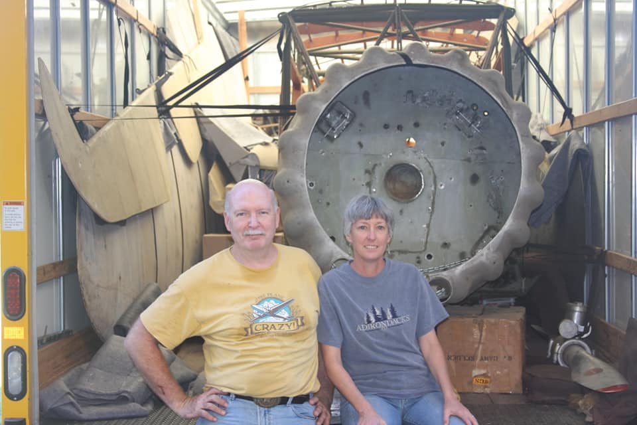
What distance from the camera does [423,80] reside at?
15.5 ft

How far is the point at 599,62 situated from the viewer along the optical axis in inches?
187

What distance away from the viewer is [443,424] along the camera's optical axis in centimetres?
242

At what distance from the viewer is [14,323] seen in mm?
2727

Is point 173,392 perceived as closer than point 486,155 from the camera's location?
Yes

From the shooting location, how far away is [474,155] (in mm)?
4727

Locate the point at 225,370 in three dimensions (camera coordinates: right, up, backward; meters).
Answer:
(-0.34, -0.57, -2.33)

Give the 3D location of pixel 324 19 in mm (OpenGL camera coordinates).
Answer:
(54, 1666, -5605)

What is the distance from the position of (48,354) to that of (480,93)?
3301 mm

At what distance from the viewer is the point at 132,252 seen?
4.67m

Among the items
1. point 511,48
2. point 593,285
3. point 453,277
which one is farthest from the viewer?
point 511,48

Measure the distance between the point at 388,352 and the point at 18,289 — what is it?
156 cm

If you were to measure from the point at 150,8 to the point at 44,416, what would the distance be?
4.00 m

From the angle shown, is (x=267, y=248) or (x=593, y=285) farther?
(x=593, y=285)

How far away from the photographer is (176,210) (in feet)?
18.9

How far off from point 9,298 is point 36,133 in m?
1.26

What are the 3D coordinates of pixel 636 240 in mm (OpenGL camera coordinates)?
(1955, -169, -3984)

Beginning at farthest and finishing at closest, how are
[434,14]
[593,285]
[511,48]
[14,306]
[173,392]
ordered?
[511,48] → [434,14] → [593,285] → [14,306] → [173,392]

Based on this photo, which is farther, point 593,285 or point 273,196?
point 593,285

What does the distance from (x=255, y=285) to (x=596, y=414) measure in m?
1.89

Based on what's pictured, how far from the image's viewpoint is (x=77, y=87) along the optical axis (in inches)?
171

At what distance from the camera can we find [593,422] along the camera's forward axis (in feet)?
10.5

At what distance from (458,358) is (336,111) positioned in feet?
6.26
